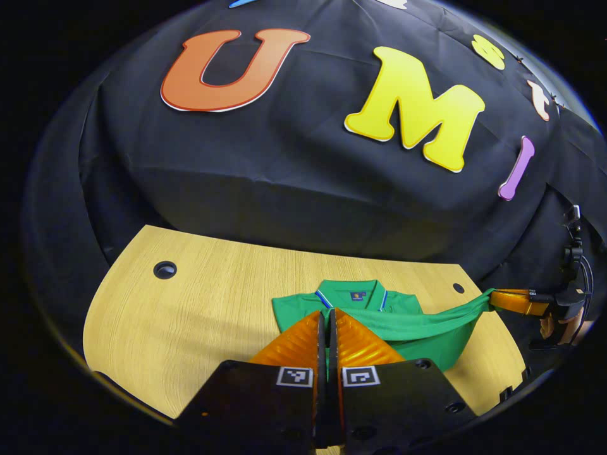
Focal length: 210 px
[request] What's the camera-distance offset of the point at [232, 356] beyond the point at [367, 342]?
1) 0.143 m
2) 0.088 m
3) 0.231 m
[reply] 1)
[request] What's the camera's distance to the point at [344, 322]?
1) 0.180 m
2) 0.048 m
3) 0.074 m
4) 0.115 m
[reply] 4)
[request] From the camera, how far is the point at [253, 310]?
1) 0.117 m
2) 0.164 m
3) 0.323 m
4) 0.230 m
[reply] 3)
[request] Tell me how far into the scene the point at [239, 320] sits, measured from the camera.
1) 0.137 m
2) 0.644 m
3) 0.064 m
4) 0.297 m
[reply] 4)
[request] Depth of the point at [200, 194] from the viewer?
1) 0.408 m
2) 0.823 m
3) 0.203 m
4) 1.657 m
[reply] 1)
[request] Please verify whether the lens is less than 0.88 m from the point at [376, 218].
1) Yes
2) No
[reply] 1)
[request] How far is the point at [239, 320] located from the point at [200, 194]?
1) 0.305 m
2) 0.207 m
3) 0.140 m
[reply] 1)
